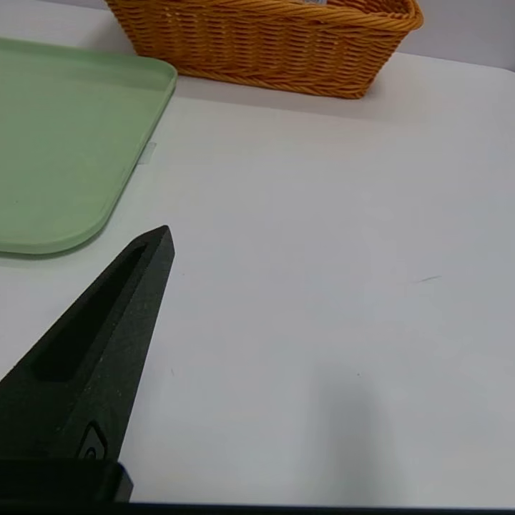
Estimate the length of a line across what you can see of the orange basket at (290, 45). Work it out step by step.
Real span ≈ 24.4 cm
Opposite edges: (134, 48), (395, 48)
Apparent span = 395 − 134 = 261 px
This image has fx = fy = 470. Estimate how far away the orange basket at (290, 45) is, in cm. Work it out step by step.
Depth = focal length × real span ÷ apparent span = 470 × 24.4 ÷ 261 = 43.9 cm
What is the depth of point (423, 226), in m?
0.330
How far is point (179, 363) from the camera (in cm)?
21.9
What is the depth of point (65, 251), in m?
0.262
